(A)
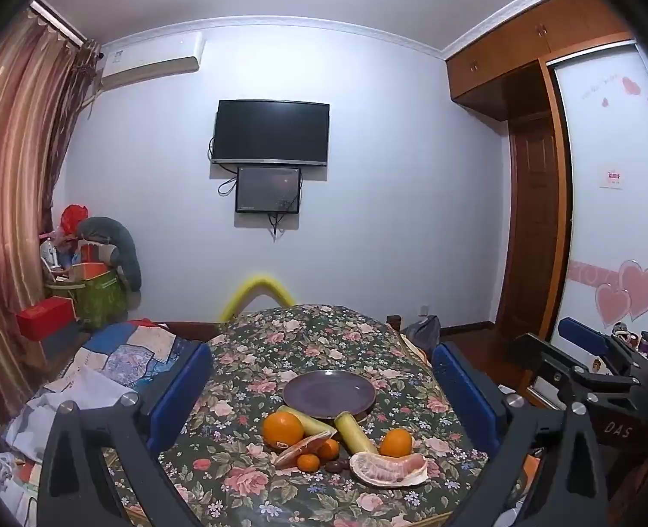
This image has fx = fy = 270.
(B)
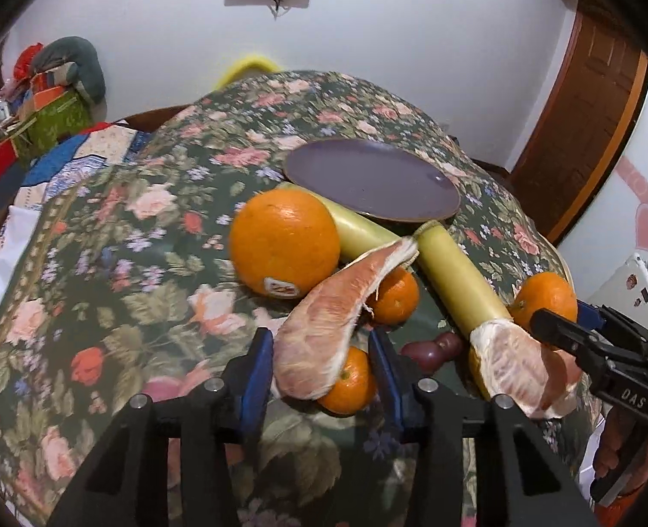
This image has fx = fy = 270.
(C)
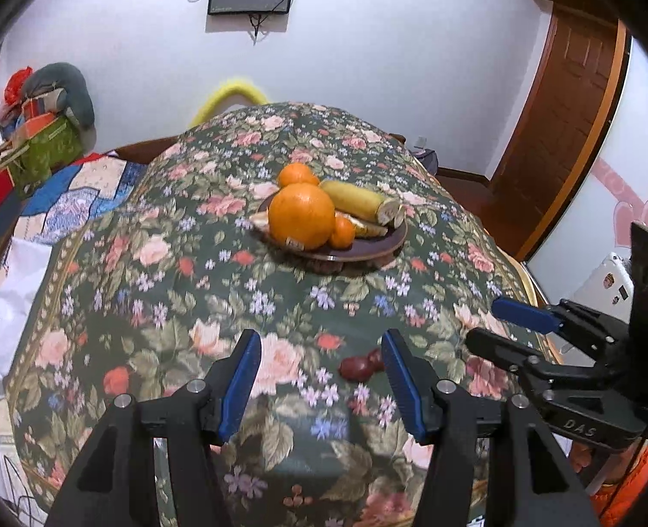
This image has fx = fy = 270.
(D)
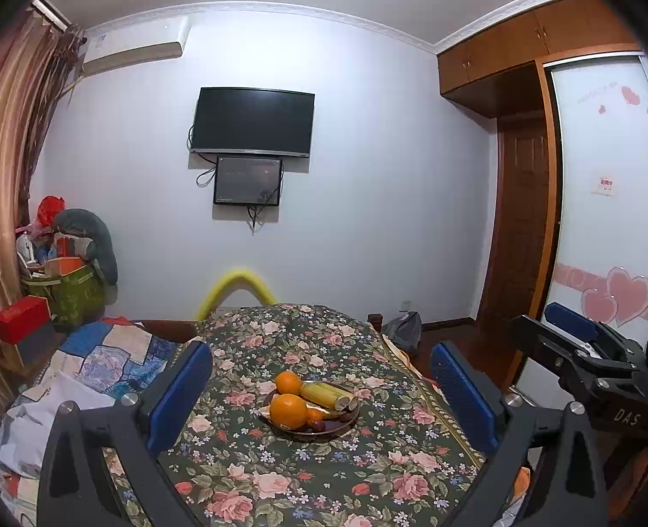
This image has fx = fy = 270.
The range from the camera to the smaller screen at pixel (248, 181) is 145.0 cm.
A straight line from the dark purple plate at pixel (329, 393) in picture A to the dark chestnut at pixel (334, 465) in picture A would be 21.8 cm long.
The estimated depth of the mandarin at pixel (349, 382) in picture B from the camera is 10.7 cm.
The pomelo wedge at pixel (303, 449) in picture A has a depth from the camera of 32.1 cm.
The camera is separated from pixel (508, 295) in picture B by 19.8 cm.
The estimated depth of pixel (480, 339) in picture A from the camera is 206.0 cm.
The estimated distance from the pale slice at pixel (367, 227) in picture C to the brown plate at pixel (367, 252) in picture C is 3.4 cm.
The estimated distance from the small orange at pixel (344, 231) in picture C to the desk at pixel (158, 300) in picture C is 20.2 cm.
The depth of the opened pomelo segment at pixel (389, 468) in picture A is 28.4 cm.
